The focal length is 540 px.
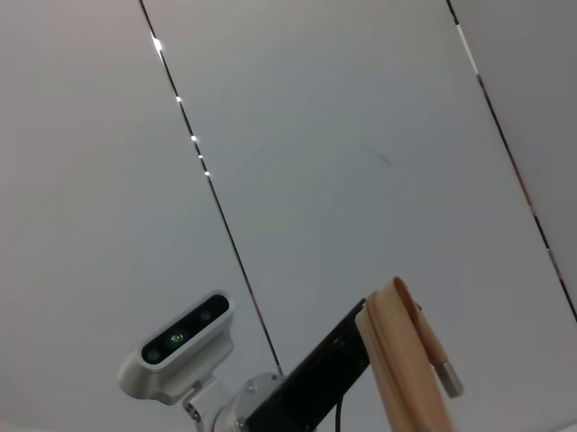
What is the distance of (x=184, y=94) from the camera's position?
72.5 cm

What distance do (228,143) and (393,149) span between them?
220mm

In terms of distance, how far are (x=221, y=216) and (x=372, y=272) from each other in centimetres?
21.4

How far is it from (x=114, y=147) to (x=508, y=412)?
2.042 ft

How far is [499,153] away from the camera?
732mm

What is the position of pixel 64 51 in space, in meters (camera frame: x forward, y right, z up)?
(0.721, -0.301, 0.216)

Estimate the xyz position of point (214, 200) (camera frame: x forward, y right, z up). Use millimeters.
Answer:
(722, -106, 22)

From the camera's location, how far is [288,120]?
72.7 centimetres

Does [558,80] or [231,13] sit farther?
[231,13]

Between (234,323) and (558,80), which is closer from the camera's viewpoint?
(558,80)

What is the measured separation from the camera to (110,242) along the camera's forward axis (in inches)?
28.25

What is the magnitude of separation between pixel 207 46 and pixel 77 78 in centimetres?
17.6

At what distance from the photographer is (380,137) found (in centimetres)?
73.0

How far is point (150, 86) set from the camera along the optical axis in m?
0.72

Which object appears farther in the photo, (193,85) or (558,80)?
(193,85)

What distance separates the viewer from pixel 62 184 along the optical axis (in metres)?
0.72

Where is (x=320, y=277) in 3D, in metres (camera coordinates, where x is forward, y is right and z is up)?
(0.723, 0.035, -0.081)

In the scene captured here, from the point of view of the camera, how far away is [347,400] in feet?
2.37

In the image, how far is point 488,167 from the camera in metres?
0.73

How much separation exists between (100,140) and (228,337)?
435 millimetres

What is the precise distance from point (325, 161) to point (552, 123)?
0.28 m
